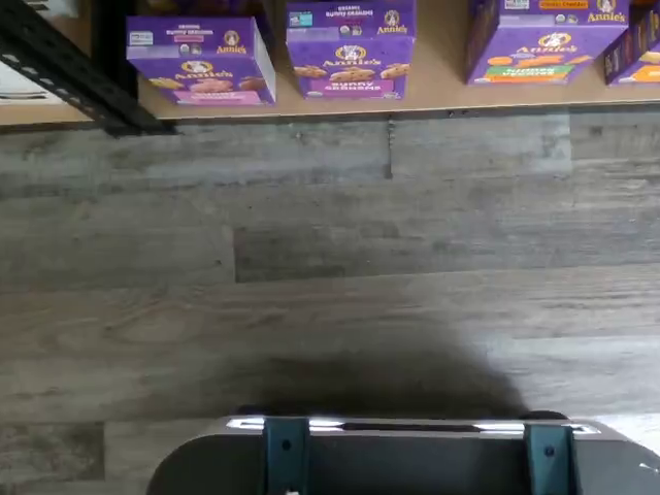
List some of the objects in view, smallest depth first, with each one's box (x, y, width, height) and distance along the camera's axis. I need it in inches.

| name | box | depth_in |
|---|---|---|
| purple snack box | [287, 0, 130, 99] | 26.9 |
| purple snack box | [127, 16, 148, 90] | 27.0 |
| purple snack box | [467, 0, 163, 85] | 27.5 |
| purple snack box | [605, 2, 55, 83] | 30.1 |

